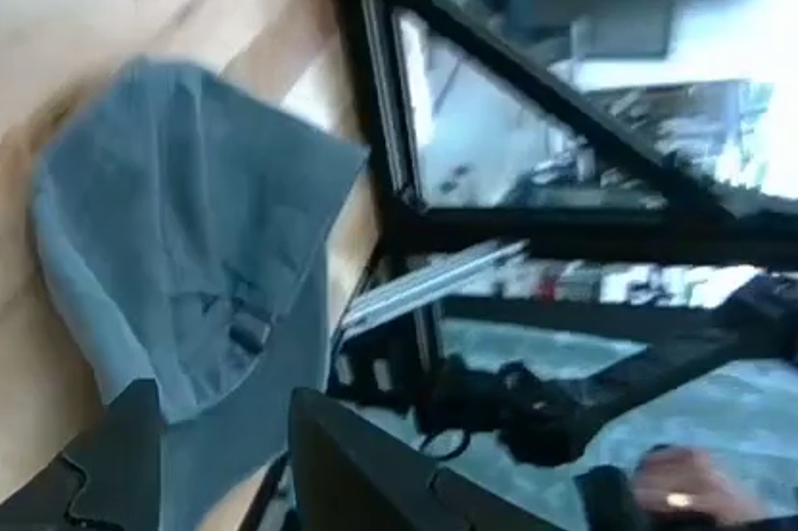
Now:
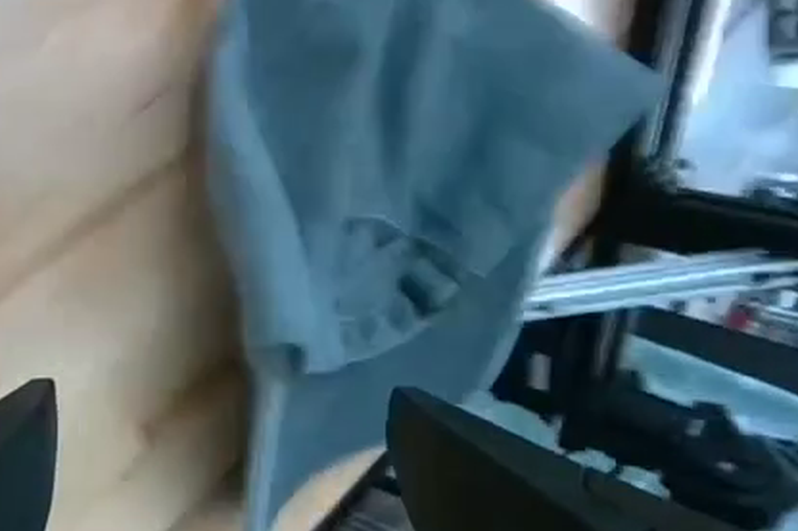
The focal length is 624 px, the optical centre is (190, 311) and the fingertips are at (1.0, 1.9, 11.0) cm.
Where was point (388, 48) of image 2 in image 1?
[165, 165]
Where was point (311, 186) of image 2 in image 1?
[135, 280]
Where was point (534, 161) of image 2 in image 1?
[298, 219]
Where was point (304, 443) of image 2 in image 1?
[192, 483]
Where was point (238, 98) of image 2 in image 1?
[58, 232]
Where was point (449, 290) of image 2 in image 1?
[266, 331]
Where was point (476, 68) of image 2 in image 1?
[238, 162]
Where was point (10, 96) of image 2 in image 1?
out of view
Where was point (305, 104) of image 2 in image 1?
[113, 221]
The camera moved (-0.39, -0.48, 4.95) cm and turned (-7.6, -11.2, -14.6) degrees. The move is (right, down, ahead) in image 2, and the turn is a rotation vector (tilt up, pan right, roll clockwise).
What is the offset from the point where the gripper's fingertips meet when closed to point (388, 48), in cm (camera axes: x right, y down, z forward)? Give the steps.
Same point in image 1: (165, 165)
Lens distortion: small
Corrected for the turn = (165, 165) rotated by (7.6, 11.2, 14.6) degrees = (339, 86)
Shift in x = 339 - 388 = -49 px
Pixels from centre = 339 - 190 = 149 px
Depth = (focal length * move right - pixels from centre * move ahead) / shift = (624 * (-0.39) - 149 * 4.95) / (-49) = (-243.36 - 737.55) / (-49) = -980.91 / (-49) = 20.0 cm
Right of the camera = (x - centre x) * depth / focal length = (388 - 190) * 20.0 / 624 = 6.3 cm
Down from the camera = (y - centre y) * depth / focal length = (48 - 311) * 20.0 / 624 = -8.4 cm
Offset = (right, down, depth) - fingertips = (6.3, -8.4, 20.0) - (1.0, 1.9, 11.0) = (5.3, -10.3, 9.0) cm
Between the fingers? no
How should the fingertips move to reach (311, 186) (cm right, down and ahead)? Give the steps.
Same point in image 1: (135, 280)
Lens distortion: small
Corrected for the turn = (135, 280) rotated by (7.6, 11.2, 14.6) degrees = (277, 199)
Shift in x = 277 - 311 = -34 px
Pixels from centre = 277 - 190 = 87 px
Depth = (focal length * move right - pixels from centre * move ahead) / shift = (624 * (-0.39) - 87 * 4.95) / (-34) = (-243.36 - 430.65) / (-34) = -674.01 / (-34) = 19.8 cm
Right of the camera = (x - centre x) * depth / focal length = (311 - 190) * 19.8 / 624 = 3.8 cm
Down from the camera = (y - centre y) * depth / focal length = (186 - 311) * 19.8 / 624 = -4.0 cm
Offset = (right, down, depth) - fingertips = (3.8, -4.0, 19.8) - (1.0, 1.9, 11.0) = (2.8, -5.9, 8.8) cm
Between the fingers? no
